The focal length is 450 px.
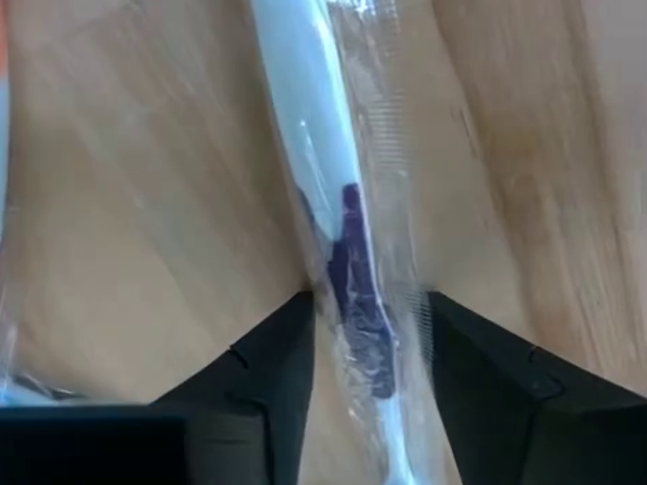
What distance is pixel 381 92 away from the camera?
0.077 meters

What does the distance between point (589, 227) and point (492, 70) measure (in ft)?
0.129

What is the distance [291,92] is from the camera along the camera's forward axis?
0.078 meters

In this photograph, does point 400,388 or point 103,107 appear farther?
point 400,388

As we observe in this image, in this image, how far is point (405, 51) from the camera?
0.241ft

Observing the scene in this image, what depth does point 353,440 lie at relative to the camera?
0.123 metres

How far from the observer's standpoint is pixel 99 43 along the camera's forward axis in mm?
79

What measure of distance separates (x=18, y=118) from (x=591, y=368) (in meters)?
0.137

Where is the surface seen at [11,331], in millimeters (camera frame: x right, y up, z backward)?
(-75, -21, -108)

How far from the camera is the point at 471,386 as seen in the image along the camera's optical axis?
7.9 centimetres

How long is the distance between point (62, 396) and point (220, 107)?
91 mm

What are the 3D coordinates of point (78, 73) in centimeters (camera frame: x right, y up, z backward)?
(-4.4, 3.1, -8.1)

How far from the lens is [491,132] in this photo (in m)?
0.082

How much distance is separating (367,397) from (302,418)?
0.030 metres

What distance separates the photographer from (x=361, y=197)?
86mm

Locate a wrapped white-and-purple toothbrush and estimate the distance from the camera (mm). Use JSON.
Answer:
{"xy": [337, 230], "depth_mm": 90}

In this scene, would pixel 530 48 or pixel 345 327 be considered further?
pixel 345 327
